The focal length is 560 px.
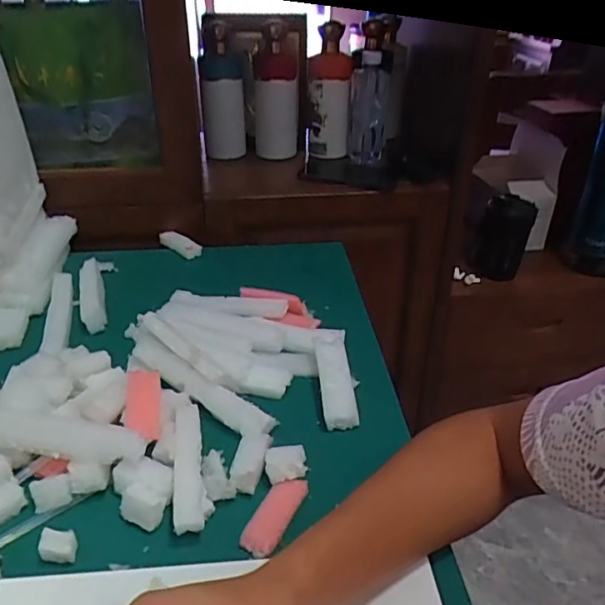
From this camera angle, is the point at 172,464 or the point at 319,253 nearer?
the point at 172,464

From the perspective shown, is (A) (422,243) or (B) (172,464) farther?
(A) (422,243)

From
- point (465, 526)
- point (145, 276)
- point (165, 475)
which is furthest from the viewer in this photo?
point (145, 276)

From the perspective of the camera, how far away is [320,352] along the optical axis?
0.564 metres

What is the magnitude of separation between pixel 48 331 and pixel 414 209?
1.864 ft

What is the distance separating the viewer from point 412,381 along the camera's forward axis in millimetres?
1109

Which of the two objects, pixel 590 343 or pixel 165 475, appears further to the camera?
pixel 590 343

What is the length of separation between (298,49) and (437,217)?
0.345 metres

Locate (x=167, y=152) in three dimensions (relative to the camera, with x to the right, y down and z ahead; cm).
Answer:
(-18.6, -20.7, 76.6)

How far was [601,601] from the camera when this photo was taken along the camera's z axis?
3.503ft

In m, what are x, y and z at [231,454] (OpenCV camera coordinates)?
(-0.062, 0.132, 0.484)

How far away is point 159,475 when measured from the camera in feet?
1.453

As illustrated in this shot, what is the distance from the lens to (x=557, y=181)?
1.009 metres

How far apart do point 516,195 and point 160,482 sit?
791mm

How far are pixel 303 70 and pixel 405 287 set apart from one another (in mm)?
410

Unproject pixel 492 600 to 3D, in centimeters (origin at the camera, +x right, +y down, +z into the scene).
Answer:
(37.1, 58.1, 108.6)

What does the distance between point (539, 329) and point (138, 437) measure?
0.816m

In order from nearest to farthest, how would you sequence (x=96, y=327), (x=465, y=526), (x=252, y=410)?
(x=465, y=526), (x=252, y=410), (x=96, y=327)

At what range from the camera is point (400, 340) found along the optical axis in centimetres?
107.6

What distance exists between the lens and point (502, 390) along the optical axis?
3.692 feet

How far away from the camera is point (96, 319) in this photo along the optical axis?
2.097ft

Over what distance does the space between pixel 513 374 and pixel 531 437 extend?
2.529 ft

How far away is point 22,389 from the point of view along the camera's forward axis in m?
0.498
